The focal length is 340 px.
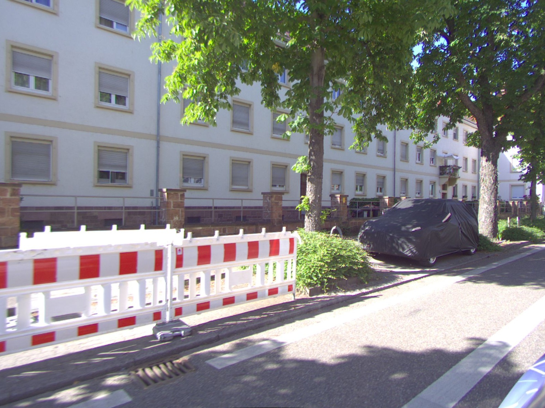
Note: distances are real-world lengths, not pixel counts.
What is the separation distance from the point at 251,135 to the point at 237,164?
5.85 ft

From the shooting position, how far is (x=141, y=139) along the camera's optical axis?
1435cm

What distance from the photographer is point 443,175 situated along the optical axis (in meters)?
33.1

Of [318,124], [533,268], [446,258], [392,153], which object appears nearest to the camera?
[318,124]

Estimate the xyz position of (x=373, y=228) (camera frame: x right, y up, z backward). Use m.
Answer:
(2.61, -0.62, -8.81)

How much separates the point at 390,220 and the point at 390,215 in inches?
25.1

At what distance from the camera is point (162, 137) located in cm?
1489

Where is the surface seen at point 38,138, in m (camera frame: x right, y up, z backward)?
(-8.36, 2.27, -11.96)

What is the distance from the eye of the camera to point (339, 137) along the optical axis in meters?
23.2

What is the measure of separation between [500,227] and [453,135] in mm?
25226

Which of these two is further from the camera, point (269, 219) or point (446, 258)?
point (269, 219)

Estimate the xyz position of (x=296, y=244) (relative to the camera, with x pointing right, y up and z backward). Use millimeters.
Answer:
(443, -736, -6307)

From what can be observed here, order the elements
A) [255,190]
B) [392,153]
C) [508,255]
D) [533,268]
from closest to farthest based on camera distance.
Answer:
[533,268]
[508,255]
[255,190]
[392,153]

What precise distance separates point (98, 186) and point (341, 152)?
15.5 m

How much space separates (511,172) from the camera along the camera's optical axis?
125 ft

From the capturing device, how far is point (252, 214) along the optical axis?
18.2 meters

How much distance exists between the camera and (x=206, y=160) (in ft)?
53.7

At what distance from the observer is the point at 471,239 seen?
10010 mm

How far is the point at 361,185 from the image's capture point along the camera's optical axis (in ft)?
83.2

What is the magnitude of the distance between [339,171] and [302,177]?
2920 millimetres

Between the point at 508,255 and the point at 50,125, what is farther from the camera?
the point at 50,125

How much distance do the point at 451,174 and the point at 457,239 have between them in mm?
26844

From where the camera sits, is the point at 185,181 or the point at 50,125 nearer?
the point at 50,125
